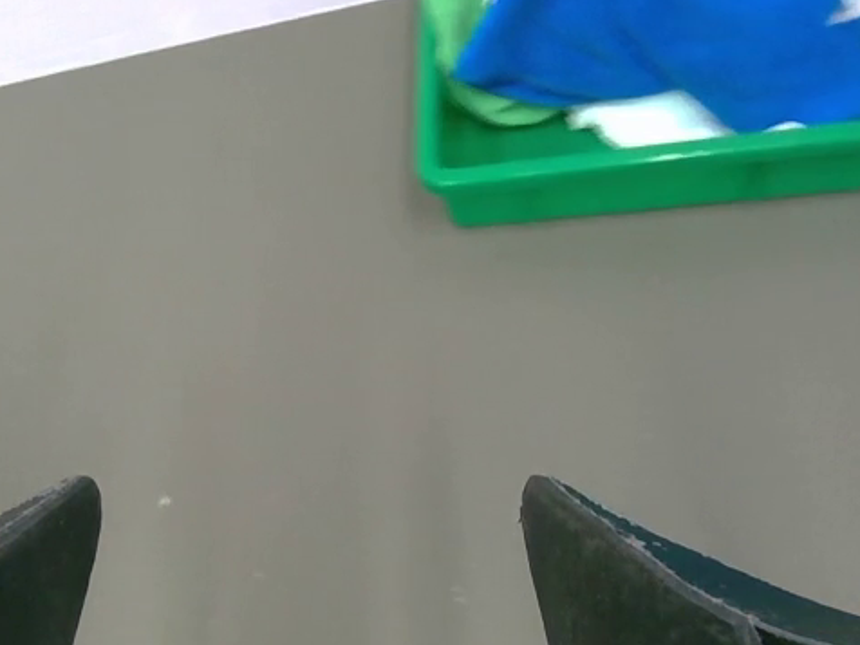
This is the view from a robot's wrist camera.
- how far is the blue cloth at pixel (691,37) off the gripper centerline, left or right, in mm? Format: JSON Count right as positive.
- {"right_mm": 208}
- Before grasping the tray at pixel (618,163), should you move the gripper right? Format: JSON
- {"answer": true}
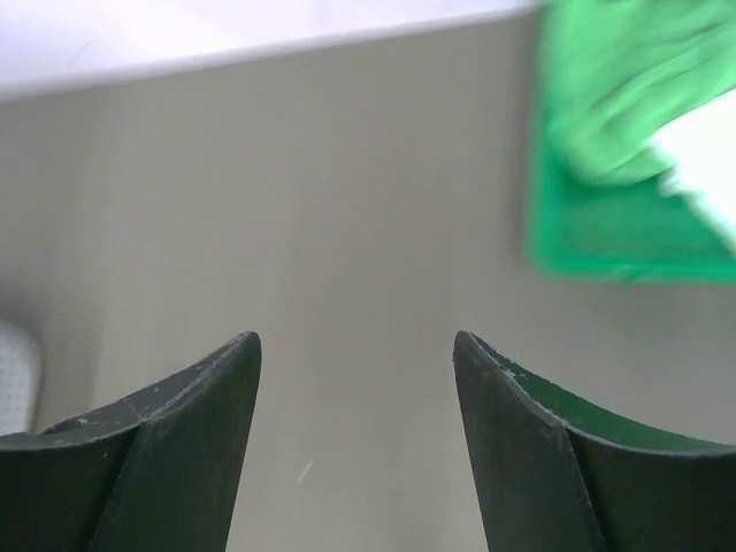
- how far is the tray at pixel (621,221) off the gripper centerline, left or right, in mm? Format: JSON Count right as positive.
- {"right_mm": 191}
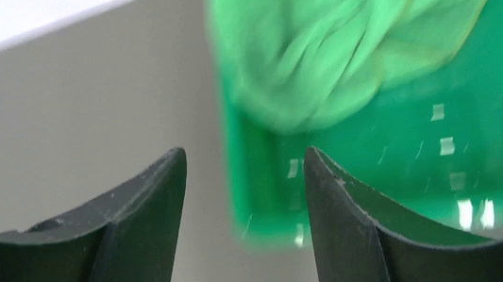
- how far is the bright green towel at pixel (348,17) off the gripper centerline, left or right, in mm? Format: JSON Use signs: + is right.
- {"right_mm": 69}
